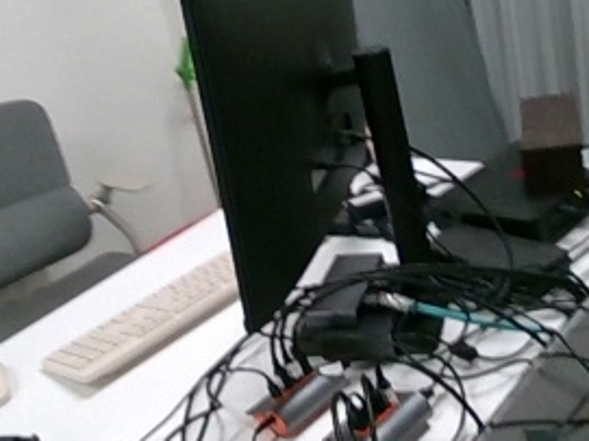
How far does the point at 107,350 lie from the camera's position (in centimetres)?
108.2

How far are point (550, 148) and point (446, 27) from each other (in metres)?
1.46

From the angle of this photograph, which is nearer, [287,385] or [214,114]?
[214,114]

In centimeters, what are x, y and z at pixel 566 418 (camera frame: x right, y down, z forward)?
(25.5, 18.5, 79.0)

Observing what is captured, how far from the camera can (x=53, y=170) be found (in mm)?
2207

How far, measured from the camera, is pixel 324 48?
957 mm

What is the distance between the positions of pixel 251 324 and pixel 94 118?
1.87 m

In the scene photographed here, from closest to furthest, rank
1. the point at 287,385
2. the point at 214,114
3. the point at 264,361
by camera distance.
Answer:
the point at 214,114 < the point at 287,385 < the point at 264,361

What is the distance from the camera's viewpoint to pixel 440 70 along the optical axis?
245.7 cm

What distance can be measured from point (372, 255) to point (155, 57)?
1.78m

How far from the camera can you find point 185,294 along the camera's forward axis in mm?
1182

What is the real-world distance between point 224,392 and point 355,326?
165 mm

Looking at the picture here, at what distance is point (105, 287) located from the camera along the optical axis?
1300mm

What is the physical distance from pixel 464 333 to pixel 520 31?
1.76 m

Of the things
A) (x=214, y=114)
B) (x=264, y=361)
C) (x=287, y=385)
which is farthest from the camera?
(x=264, y=361)

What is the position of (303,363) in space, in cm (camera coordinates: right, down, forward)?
(1.0, 15.6, 93.7)

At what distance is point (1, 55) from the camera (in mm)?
2282

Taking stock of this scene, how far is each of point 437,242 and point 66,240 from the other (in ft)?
4.32

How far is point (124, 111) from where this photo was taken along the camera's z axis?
2.59m

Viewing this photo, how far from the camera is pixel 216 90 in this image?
0.69 m

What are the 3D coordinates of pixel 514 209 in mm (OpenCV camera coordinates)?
(291, -15, 1108)
